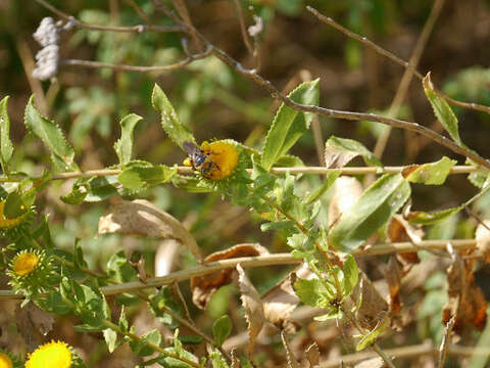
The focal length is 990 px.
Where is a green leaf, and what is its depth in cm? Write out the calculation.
Position in the image: (289, 124)
Edge pixels: (263, 167), (316, 79)
Apparent span = √((316 - 263)² + (167 - 79)²) = 103 px
Physical span ≈ 3.1 cm
Distance = focal length · physical span / apparent span = 990 · 3.1 / 103 = 29.8 cm
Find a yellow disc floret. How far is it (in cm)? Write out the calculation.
Position in the image: (221, 158)
Edge pixels: (215, 141), (226, 177)
Apparent span = √((226 - 215)² + (177 - 141)²) = 38 px
Physical span ≈ 1.0 cm
Distance = focal length · physical span / apparent span = 990 · 1.0 / 38 = 26.1 cm
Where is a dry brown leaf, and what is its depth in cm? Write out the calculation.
Position in the image: (146, 223)
Edge pixels: (102, 216), (195, 240)
Apparent span = √((195 - 102)² + (240 - 216)²) = 96 px
Physical span ≈ 3.0 cm
Distance = focal length · physical span / apparent span = 990 · 3.0 / 96 = 30.9 cm
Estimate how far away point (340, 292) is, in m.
0.279
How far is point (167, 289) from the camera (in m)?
0.313
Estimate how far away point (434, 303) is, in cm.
37.4
